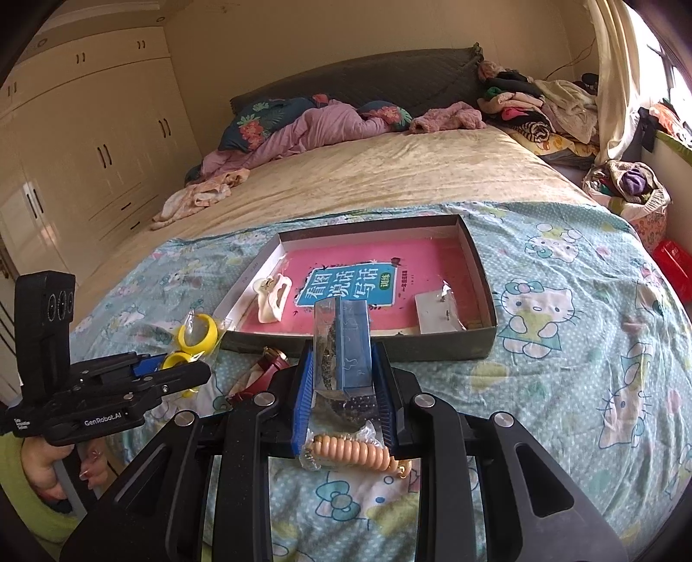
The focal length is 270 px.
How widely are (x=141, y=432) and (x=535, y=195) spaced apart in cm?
79.7

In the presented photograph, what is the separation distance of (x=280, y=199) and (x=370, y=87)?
152.5cm

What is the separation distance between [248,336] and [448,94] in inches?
79.59

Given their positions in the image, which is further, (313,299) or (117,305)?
(117,305)

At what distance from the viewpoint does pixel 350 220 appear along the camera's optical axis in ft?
1.625

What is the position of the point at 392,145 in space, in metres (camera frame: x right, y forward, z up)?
(0.207, 1.017, 0.591)

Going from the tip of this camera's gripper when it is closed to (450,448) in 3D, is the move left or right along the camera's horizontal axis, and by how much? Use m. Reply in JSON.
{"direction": "right", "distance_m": 0.026}

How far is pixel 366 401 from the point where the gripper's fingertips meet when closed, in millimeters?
85

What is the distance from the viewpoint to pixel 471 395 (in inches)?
7.49

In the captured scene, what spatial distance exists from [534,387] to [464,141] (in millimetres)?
1070

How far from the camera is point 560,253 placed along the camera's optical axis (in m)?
0.285

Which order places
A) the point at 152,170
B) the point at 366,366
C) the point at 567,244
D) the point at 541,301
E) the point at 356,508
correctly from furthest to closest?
the point at 152,170
the point at 567,244
the point at 541,301
the point at 356,508
the point at 366,366

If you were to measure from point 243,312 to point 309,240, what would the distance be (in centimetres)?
16.5

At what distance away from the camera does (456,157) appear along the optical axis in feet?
2.389

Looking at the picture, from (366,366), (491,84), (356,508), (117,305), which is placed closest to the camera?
(366,366)

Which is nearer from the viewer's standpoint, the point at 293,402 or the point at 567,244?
the point at 293,402

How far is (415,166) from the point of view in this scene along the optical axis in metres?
0.709

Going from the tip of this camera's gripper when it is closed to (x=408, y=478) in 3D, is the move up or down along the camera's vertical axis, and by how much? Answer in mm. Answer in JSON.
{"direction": "down", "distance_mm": 107}

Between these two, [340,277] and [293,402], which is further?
[340,277]

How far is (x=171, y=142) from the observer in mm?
2009

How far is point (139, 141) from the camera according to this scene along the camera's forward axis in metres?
1.640

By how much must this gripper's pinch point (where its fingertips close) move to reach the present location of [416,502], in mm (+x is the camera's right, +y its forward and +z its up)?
(50, 4, -116)

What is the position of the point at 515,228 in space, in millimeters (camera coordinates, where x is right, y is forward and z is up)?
(277, 357, 89)

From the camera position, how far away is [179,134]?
2081mm

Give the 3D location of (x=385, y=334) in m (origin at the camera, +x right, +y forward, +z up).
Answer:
(0.041, 0.259, -0.050)

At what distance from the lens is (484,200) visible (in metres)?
0.462

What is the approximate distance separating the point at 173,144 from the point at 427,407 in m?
3.025
